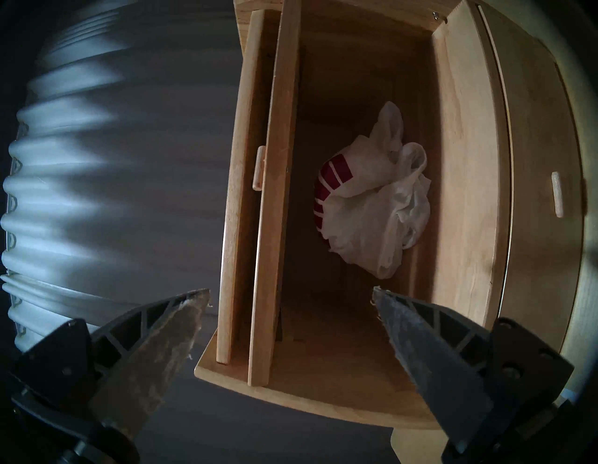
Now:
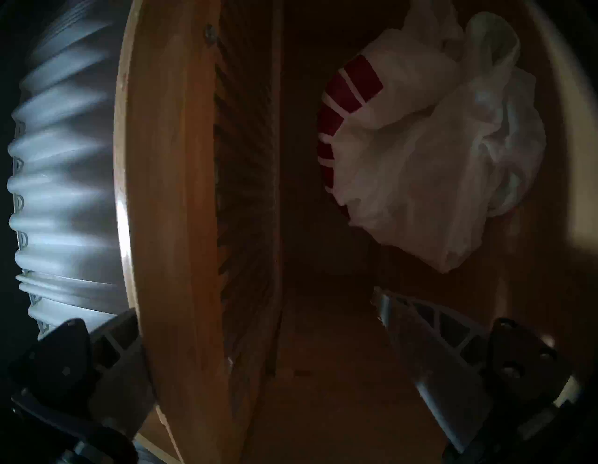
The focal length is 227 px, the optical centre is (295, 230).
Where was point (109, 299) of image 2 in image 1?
[93, 310]
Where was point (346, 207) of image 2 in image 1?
[328, 240]
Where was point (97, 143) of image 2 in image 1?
[101, 161]
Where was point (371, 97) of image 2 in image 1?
[346, 181]
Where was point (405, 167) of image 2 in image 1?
[361, 220]
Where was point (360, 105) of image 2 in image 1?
[339, 184]
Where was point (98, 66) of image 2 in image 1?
[112, 87]
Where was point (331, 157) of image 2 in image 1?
[321, 212]
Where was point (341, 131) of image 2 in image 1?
[328, 199]
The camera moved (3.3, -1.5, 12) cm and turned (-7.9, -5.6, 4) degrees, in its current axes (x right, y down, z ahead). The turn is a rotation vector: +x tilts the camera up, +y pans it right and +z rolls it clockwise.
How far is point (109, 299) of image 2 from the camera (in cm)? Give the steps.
In image 1: (93, 310)
Lens distortion: too large to triangulate
Depth by eye ~ 99.2 cm
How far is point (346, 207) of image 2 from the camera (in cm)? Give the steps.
In image 1: (328, 240)
Lens distortion: small
With the camera's turn undone = (328, 240) rotated by (7.9, 5.6, -4) degrees = (351, 205)
Shift in x = 351 - 346 = 5 px, too small to triangulate
Depth by eye ~ 18.3 cm
